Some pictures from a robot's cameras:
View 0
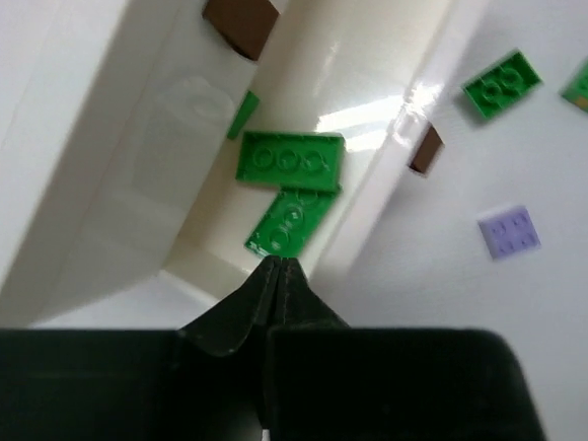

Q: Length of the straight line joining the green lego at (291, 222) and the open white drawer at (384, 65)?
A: 0.113 meters
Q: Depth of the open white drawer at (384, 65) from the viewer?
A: 0.245 meters
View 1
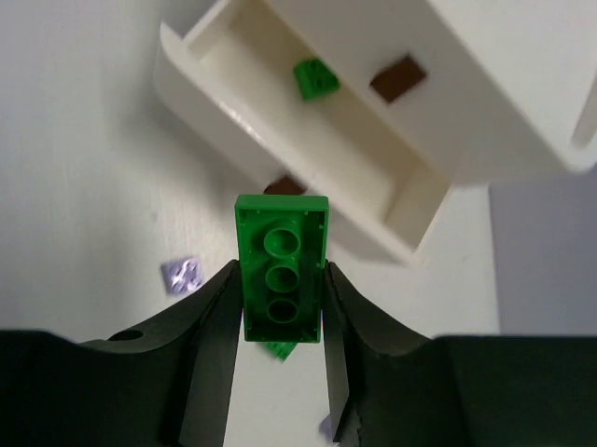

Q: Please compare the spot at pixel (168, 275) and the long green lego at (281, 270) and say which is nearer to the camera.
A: The long green lego at (281, 270)
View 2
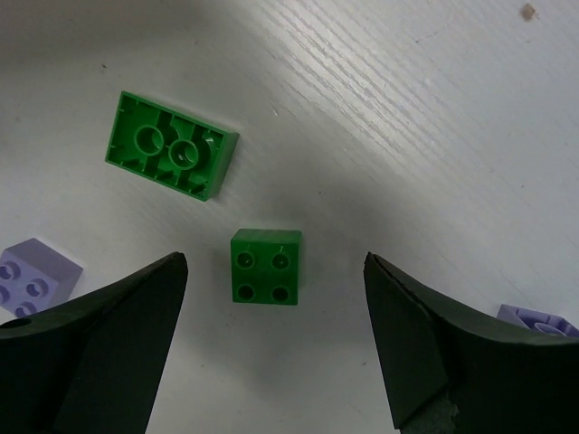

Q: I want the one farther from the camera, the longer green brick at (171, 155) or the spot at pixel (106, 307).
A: The longer green brick at (171, 155)
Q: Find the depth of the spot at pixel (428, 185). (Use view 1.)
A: 0.351 meters
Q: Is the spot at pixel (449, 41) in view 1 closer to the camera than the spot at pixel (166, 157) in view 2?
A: No
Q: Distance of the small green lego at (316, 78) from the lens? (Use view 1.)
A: 0.320 meters
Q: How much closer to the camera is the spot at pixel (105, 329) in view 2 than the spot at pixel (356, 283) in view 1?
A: 0.377 meters
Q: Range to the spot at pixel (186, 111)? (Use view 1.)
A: 0.283 meters
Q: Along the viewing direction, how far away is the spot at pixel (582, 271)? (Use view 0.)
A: 0.306 meters
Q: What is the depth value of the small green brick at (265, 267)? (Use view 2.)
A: 0.163 meters
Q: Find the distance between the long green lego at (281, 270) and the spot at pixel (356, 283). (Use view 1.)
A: 0.335 meters
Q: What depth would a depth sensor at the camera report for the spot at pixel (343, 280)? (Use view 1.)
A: 0.119 meters
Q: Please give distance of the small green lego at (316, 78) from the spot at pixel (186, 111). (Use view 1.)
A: 0.117 meters
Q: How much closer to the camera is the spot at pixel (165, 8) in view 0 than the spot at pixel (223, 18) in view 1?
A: 0.155 meters
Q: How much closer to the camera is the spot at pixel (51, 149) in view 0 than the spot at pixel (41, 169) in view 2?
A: 0.080 meters
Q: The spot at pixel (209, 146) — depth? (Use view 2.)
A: 0.153 meters
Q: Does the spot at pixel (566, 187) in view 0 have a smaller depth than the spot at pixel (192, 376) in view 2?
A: No
